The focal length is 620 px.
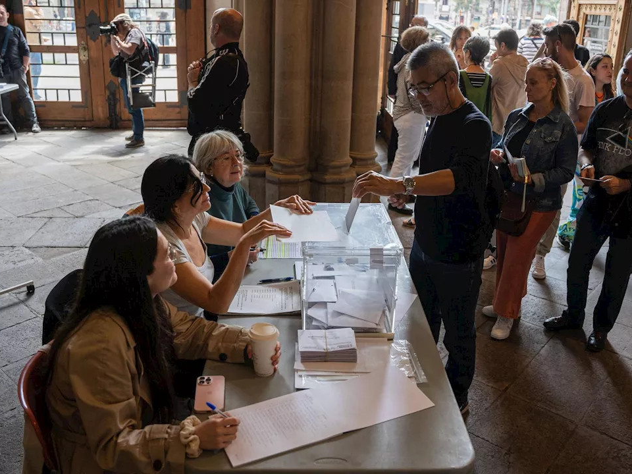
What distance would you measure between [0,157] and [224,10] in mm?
4587

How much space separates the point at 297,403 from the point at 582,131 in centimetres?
355

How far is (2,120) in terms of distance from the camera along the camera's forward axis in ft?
28.4

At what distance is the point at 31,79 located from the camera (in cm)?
886

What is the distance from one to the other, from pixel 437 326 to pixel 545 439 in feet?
2.28

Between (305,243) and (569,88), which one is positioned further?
(569,88)

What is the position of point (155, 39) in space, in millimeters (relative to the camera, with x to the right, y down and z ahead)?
(-2291, -2812, 8908)

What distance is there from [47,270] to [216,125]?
5.34 ft

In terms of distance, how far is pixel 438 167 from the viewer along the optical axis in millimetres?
2434

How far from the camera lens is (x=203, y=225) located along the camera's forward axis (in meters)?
2.76

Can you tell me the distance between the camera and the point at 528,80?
10.6ft

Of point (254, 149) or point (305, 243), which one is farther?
point (254, 149)

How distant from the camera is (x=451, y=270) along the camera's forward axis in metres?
2.54

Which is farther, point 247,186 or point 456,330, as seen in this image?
point 247,186

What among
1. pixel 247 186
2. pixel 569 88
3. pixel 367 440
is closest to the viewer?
pixel 367 440

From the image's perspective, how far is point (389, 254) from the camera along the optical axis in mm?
2119

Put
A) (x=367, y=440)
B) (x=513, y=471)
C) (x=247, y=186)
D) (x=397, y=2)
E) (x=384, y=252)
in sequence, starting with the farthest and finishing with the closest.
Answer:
(x=397, y=2)
(x=247, y=186)
(x=513, y=471)
(x=384, y=252)
(x=367, y=440)

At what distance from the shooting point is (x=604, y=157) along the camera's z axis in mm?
3267

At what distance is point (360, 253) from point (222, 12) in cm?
265

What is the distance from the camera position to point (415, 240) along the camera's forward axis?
2.72 m

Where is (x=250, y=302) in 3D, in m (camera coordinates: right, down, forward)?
(-0.25, 0.25, 2.35)

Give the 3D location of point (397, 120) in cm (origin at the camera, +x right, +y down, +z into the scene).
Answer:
(73, -105, 551)

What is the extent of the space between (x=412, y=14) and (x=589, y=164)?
16.0 ft
